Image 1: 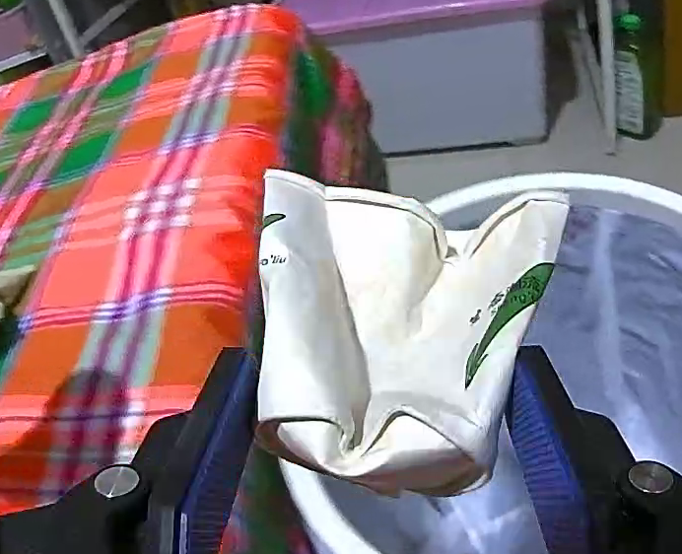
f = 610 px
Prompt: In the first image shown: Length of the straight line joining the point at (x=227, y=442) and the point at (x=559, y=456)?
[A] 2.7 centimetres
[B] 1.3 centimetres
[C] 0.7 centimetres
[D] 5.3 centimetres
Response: [D]

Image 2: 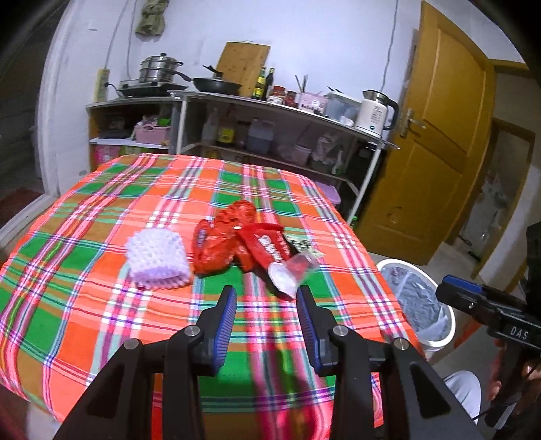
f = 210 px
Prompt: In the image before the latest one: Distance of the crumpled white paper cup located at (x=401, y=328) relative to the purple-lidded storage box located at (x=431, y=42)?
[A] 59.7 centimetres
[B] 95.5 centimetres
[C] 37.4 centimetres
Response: [B]

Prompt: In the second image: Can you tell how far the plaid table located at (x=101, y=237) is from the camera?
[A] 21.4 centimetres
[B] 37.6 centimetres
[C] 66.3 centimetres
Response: [A]

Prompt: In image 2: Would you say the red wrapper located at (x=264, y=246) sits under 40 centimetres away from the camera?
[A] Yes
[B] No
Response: [A]

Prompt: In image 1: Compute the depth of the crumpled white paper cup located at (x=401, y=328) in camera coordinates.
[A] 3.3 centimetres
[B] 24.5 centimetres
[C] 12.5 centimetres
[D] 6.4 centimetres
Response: [C]

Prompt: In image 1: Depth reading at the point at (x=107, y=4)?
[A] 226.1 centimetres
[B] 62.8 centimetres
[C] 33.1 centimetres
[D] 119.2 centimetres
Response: [D]

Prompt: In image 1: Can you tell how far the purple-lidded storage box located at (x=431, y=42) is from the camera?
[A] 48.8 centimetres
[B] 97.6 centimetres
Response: [B]

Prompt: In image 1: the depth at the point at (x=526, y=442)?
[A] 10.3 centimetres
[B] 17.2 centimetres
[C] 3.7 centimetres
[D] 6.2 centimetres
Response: [A]

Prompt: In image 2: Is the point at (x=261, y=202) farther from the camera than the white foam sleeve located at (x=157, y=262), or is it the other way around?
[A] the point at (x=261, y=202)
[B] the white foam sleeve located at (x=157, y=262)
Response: [A]

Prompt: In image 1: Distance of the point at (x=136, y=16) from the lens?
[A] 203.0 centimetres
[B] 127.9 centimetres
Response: [B]

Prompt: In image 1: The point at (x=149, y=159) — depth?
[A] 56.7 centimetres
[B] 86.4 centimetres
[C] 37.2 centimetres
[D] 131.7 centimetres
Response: [C]

